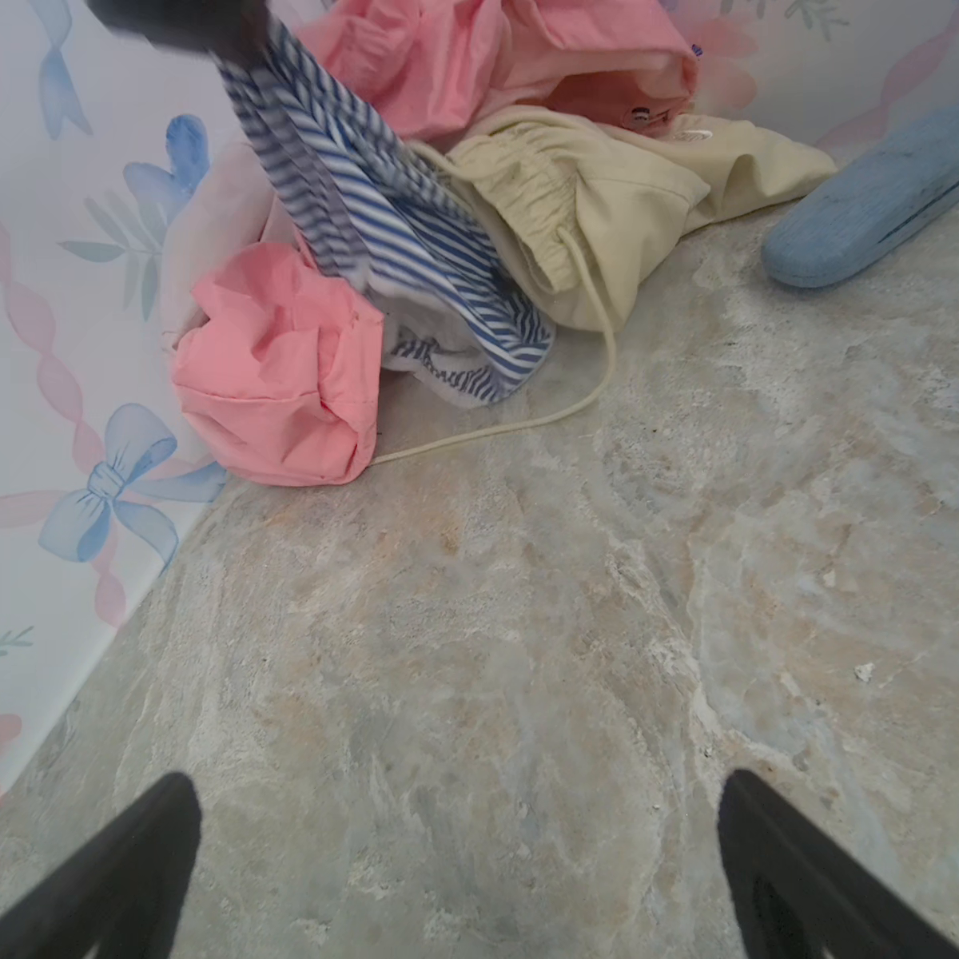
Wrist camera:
1. Suppose a camera move to centre the salmon-pink cloth seen at (276, 371) is too large. Which side of centre will the salmon-pink cloth seen at (276, 371) end up on, left or right?
[a] left
[b] right
b
2. If I crop the image to keep only what lies left of the gripper, will the cream drawstring still be in the crop?
[a] yes
[b] no
b
3. If each half of the frame held a separate inventory, which half's inventory, left or right, would contain the salmon-pink cloth seen at (276, 371)?
[a] left
[b] right
a
